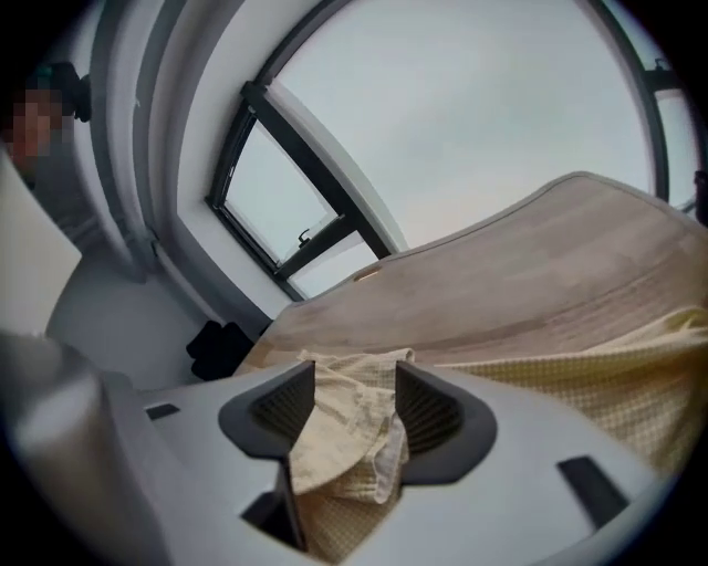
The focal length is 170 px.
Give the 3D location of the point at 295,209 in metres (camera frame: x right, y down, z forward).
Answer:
(-0.347, -0.427, 0.937)

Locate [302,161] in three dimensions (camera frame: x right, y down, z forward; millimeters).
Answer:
(-229, -532, 643)

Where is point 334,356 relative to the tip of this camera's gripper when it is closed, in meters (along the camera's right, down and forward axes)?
(-0.029, 0.097, 0.200)

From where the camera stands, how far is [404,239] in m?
0.822

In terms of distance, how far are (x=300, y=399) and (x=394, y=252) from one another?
2.583ft

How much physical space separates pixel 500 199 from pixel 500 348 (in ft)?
2.375

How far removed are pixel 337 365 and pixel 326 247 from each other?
75.3 centimetres

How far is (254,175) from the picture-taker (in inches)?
33.17

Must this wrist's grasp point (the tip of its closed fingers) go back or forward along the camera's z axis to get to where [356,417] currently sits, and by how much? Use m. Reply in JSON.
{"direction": "forward", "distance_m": 0.067}

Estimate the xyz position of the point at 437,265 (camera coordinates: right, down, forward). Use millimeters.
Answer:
(175, -29, 324)

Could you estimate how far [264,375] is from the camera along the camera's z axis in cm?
6.9

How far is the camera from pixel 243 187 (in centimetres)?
92.2

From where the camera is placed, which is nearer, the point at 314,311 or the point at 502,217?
the point at 502,217

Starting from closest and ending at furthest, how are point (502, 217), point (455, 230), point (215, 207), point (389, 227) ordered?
1. point (502, 217)
2. point (455, 230)
3. point (389, 227)
4. point (215, 207)

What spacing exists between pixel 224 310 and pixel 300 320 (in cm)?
135.8

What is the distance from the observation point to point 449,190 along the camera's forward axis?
0.593 meters

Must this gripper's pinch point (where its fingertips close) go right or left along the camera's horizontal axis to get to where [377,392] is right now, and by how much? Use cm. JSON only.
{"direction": "right", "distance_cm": 3.8}

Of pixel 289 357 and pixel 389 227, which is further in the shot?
pixel 389 227

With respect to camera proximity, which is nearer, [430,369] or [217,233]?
[430,369]

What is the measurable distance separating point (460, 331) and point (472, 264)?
0.443ft

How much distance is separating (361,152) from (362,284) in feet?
1.920

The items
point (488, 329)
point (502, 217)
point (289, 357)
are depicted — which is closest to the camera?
point (488, 329)

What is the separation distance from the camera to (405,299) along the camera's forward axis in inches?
12.39

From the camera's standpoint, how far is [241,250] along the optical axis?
1.156m

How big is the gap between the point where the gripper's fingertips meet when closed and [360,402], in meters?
0.135

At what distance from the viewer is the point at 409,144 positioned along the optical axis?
1.766ft

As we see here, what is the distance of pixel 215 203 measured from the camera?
1.016 meters
